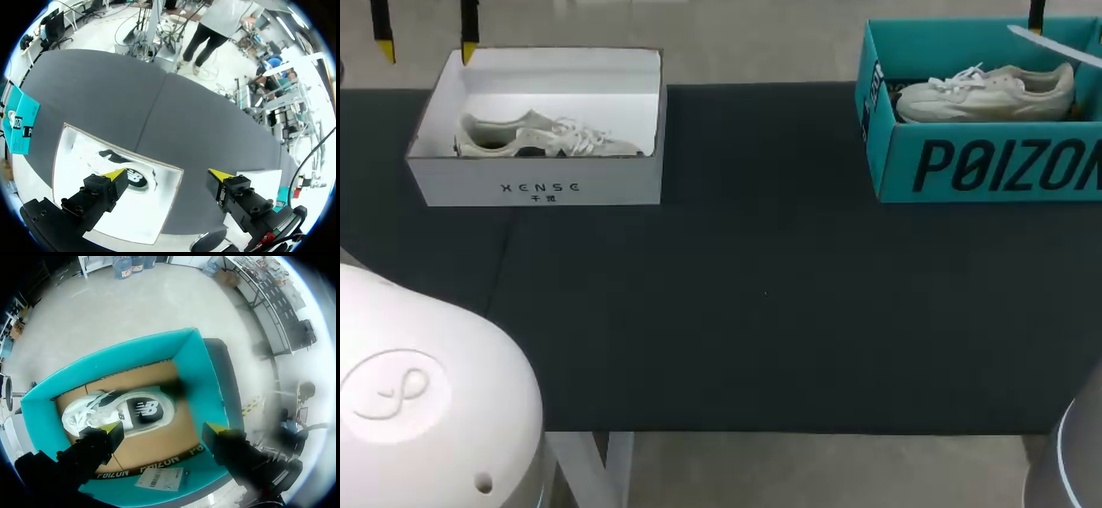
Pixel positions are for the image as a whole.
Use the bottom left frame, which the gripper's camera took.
Relative to the camera, pixel [204, 412] sits at a depth of 21.6 centimeters.
The distance from pixel [76, 429] to the teal shoebox @ [197, 372] is 27.4 centimeters.
The picture puts the teal shoebox @ [197, 372] at a depth of 19.5 centimeters.
